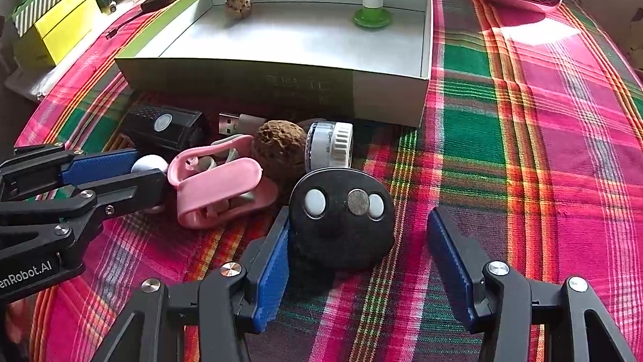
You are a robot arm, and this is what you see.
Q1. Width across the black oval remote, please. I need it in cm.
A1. Around 4.2 cm across.

